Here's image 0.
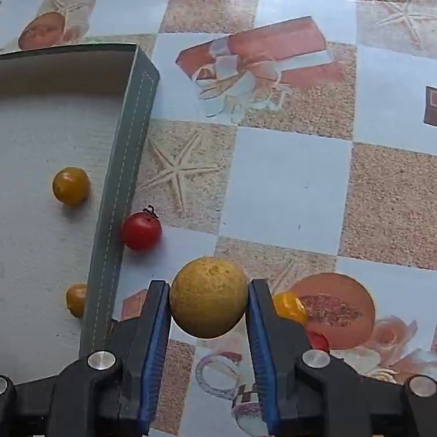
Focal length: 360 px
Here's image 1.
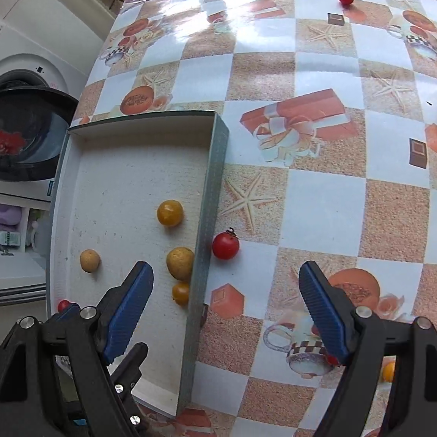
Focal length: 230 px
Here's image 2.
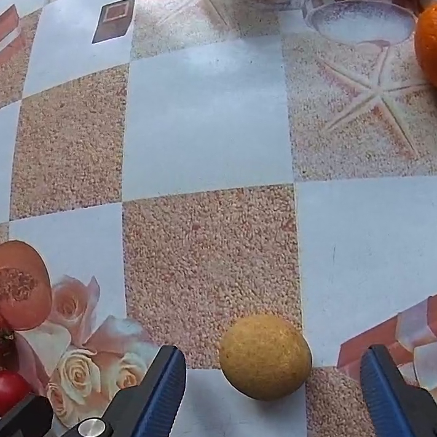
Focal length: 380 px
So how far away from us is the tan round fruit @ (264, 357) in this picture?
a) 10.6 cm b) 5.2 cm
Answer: a)
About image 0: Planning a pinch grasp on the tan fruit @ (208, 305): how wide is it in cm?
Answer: 2.4 cm
